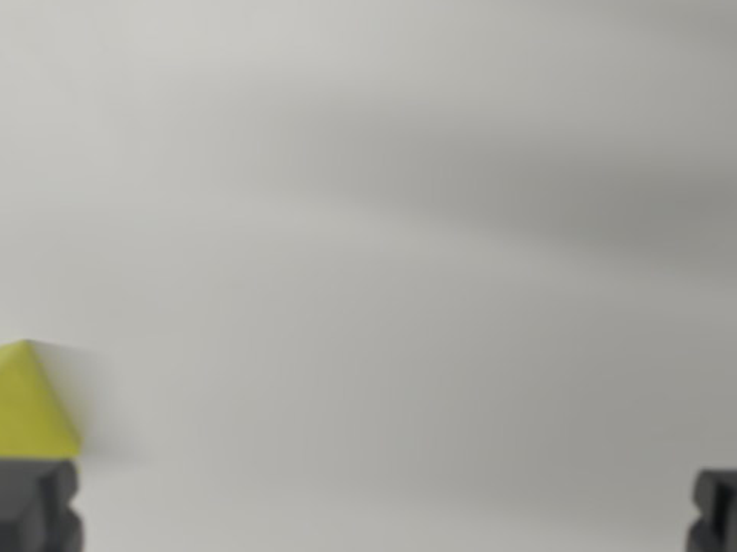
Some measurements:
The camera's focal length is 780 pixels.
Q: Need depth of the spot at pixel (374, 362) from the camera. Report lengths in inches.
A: The spot at pixel (374, 362) lies at roughly 13 inches from the camera.
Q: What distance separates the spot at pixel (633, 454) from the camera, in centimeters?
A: The z-distance from the camera to the spot at pixel (633, 454) is 34 centimeters.
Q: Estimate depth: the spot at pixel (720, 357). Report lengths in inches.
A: The range from the camera to the spot at pixel (720, 357) is 13 inches.
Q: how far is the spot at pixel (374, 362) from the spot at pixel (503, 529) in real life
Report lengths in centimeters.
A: The distance separating the spot at pixel (503, 529) and the spot at pixel (374, 362) is roughly 10 centimeters.
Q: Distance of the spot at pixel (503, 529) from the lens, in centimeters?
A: Along the camera's viewing axis, the spot at pixel (503, 529) is 35 centimeters out.
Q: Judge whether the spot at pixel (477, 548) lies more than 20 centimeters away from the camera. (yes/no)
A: Yes
